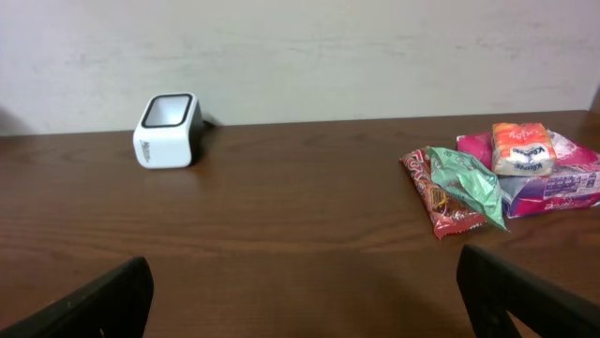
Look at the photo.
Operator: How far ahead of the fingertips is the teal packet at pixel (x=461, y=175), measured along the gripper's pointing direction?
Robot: approximately 24 cm
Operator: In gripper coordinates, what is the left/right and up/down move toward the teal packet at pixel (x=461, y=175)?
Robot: right: 19 cm; down: 8 cm
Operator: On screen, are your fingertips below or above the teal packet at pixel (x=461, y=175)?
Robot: below
